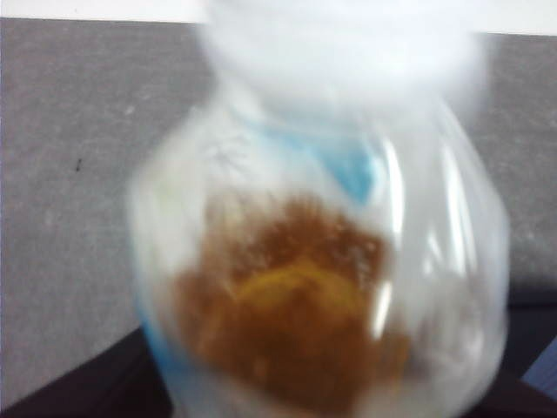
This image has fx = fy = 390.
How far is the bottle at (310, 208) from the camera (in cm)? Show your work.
True size: about 32.5 cm
Endpoints: (130, 208), (503, 208)
Size in the image = 503 - 130 = 373 px
Distance = focal length * true size / size in the image = 390 * 32.5 / 373 = 34.0 cm
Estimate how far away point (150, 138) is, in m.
0.391
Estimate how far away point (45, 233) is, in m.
0.304
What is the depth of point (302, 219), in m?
0.334
